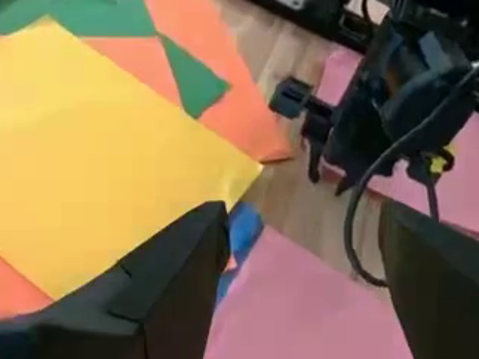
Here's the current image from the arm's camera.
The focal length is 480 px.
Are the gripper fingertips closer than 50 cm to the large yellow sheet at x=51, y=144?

yes

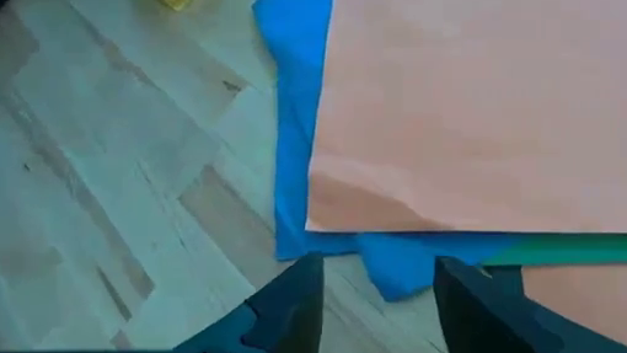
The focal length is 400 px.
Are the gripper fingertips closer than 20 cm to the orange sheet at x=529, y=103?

yes

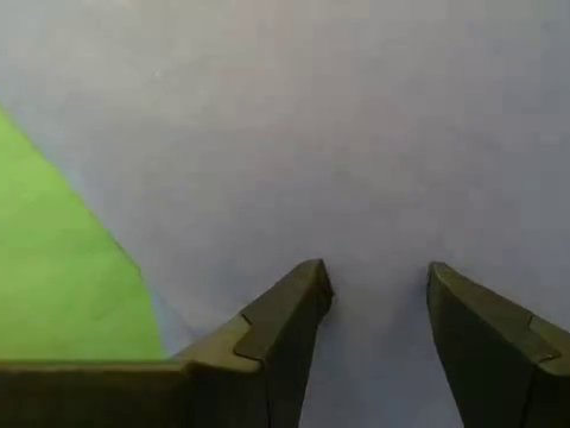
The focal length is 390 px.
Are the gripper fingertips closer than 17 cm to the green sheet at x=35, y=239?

yes

